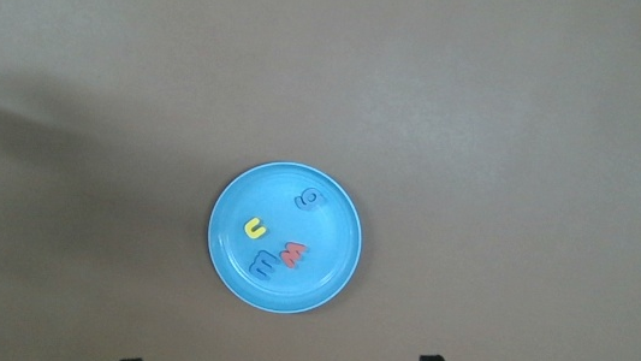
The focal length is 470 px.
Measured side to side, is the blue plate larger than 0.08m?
yes
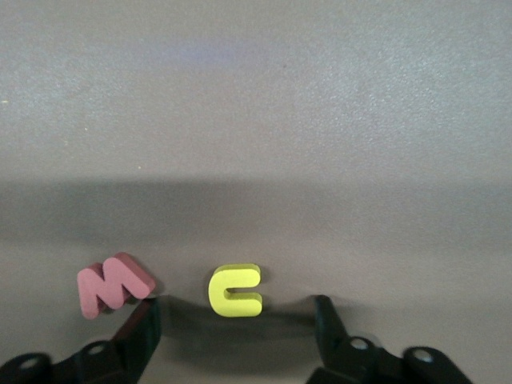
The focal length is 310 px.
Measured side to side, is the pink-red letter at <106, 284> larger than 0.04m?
no
